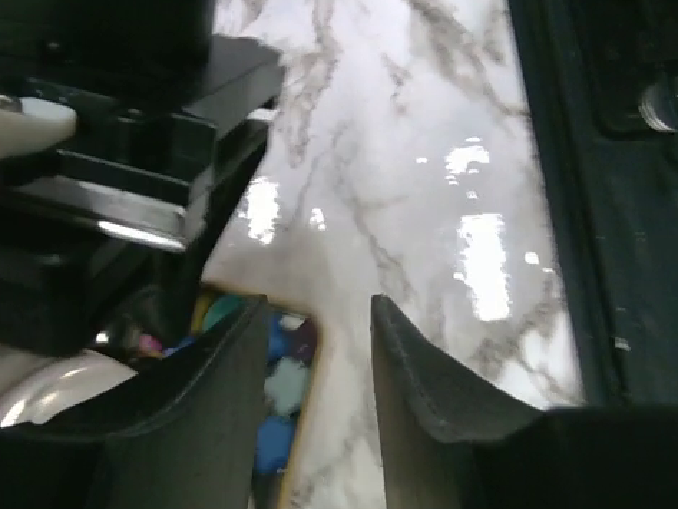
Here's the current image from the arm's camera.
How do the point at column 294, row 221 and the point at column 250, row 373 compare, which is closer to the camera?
point at column 250, row 373

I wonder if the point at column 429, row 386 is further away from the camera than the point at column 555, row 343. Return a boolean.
false

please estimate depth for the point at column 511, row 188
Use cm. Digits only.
26.3

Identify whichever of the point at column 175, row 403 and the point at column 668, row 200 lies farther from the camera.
point at column 668, row 200

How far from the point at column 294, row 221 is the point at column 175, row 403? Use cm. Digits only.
18.8

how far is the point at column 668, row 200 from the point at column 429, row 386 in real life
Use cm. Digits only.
22.4

